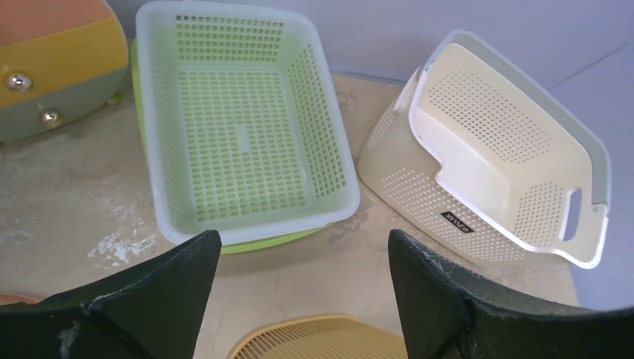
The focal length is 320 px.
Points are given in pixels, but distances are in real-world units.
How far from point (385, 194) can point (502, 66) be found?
298mm

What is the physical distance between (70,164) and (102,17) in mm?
215

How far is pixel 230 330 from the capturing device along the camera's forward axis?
1.476 feet

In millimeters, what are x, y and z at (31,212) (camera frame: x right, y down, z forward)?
(-373, 37, 410)

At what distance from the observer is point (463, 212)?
0.483 m

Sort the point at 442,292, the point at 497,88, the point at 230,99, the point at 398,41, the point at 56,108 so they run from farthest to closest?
the point at 398,41 → the point at 497,88 → the point at 230,99 → the point at 56,108 → the point at 442,292

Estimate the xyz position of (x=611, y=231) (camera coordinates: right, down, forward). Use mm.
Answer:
(626, 105, 688)

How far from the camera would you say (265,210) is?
0.508 metres

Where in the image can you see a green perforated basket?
(239, 127)

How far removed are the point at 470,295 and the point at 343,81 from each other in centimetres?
62.5

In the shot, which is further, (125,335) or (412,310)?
(412,310)

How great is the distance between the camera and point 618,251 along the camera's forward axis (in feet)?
2.216

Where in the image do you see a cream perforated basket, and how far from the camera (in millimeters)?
[493,149], 685 millimeters

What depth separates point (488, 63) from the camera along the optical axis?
55.6 centimetres

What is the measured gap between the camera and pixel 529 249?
0.468m

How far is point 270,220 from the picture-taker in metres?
0.505

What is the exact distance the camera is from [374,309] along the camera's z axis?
531 mm

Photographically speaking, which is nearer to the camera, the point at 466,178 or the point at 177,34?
the point at 177,34

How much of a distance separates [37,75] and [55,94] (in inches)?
1.51
